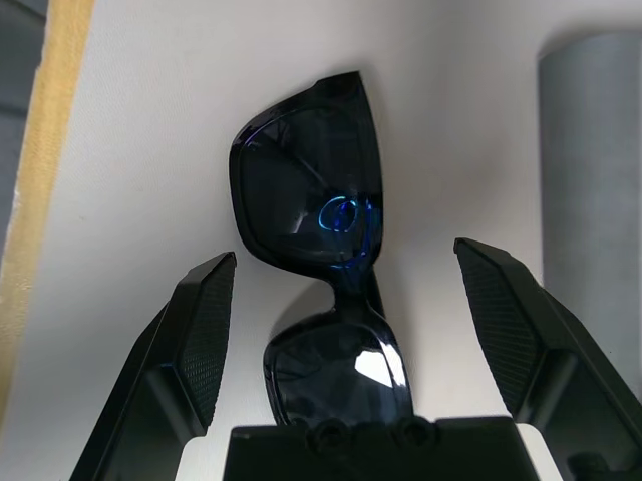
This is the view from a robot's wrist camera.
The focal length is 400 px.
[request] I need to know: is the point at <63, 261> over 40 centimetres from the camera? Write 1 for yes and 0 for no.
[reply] 0
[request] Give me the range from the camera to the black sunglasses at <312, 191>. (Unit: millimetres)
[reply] I'd say 138 millimetres.
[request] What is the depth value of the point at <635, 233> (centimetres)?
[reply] Estimated at 14.1 centimetres.
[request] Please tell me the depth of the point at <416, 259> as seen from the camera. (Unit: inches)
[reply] The point at <416, 259> sits about 6.4 inches away.
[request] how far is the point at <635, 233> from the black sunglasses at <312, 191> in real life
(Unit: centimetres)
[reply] I get 11.7 centimetres.
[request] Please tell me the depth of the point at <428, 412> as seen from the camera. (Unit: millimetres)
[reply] Roughly 168 millimetres from the viewpoint.
